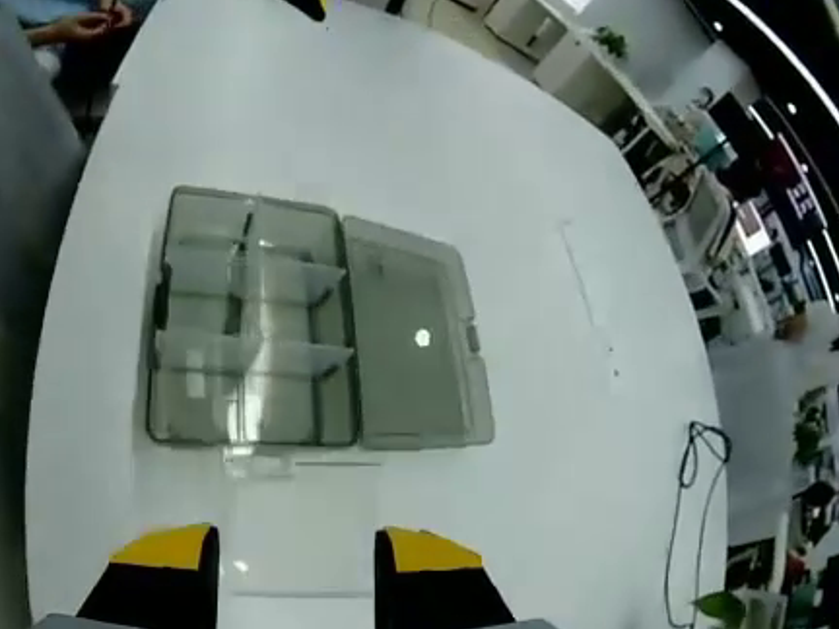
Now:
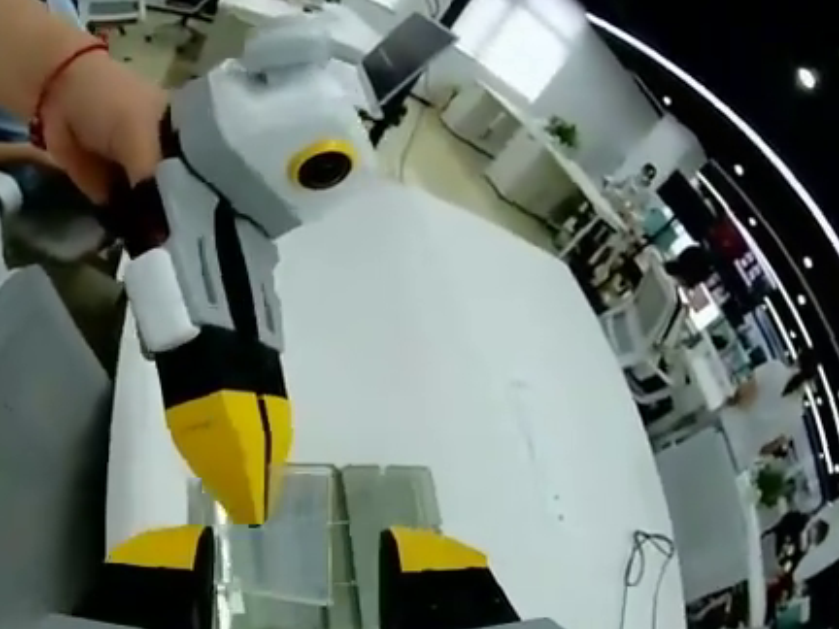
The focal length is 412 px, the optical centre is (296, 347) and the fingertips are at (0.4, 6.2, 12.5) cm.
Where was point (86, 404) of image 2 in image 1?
[54, 164]
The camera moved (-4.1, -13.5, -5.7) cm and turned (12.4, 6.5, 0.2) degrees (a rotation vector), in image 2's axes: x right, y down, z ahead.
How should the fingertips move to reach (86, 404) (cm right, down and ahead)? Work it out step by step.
Same point in image 1: (54, 164)
Lens distortion: too large to triangulate
Depth ~ 31.4 cm
Right of the camera ~ -17.7 cm
Down from the camera ~ 4.8 cm
Offset = (right, down, depth) - fingertips = (-17.7, 4.8, 31.4) - (0.4, 6.2, 12.5) = (-18.1, -1.4, 18.9) cm
Between the fingers? no
